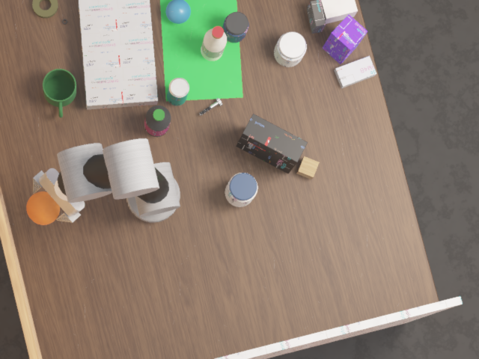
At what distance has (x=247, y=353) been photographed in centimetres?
465.6

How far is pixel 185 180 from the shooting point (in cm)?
493.3

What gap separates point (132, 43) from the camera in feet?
16.116

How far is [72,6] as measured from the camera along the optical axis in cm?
497.2

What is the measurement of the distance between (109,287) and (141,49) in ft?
2.081

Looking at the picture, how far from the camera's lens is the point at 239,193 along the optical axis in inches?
189.30

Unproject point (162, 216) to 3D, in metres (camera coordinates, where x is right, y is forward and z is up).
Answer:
(-0.204, 4.880, -0.097)

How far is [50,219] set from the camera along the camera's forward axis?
4.560 metres

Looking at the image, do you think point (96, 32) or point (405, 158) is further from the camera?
point (405, 158)

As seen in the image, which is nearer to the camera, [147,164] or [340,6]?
[147,164]

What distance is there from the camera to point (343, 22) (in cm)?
482.6

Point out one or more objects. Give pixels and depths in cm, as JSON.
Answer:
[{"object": "mug", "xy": [59, 88], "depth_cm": 493.5}]

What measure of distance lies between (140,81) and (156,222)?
0.376 m

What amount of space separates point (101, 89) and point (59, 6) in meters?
0.268

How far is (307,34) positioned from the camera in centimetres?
501.4

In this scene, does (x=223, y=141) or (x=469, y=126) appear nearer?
(x=223, y=141)

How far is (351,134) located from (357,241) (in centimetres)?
28.7

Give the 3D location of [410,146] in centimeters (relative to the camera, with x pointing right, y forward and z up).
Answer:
(51.8, 562.5, 10.1)
